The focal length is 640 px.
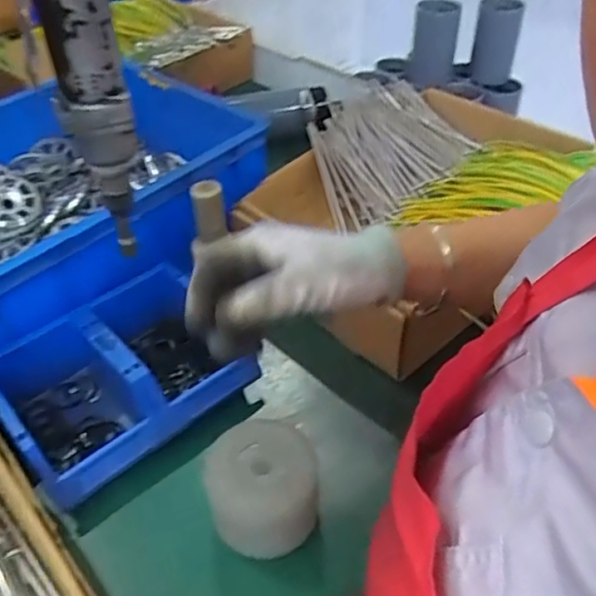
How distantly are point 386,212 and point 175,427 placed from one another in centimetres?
36.0

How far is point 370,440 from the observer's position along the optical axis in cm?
58.8

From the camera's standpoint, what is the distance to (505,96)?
1089 mm

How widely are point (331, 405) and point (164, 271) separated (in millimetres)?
216

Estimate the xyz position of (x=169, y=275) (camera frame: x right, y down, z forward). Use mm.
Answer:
(-133, -23, 659)

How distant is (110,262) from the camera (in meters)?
0.618

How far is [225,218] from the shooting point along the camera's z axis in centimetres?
63.0

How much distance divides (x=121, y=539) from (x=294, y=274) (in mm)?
288

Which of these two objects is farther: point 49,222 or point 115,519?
point 49,222

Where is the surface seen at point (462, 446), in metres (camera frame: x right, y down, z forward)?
(0.079, 0.071, 0.309)

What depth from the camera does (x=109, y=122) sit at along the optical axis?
37.5cm

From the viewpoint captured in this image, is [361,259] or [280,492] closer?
[361,259]

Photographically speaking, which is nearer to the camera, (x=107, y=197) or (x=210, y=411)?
(x=107, y=197)

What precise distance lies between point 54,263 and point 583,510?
0.488 m

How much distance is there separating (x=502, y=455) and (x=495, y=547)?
43 mm

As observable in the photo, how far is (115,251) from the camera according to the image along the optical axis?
0.618 m

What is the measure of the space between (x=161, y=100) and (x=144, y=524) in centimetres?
52.2

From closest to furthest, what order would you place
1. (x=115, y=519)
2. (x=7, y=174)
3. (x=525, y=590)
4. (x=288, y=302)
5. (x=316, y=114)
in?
(x=525, y=590), (x=288, y=302), (x=115, y=519), (x=7, y=174), (x=316, y=114)

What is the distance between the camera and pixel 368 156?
0.793 m

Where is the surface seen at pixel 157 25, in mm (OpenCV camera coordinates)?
(-269, -522, 1207)

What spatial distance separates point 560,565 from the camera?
0.216m

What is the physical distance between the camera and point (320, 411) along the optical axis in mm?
618

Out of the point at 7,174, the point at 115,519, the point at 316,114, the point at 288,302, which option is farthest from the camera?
the point at 316,114
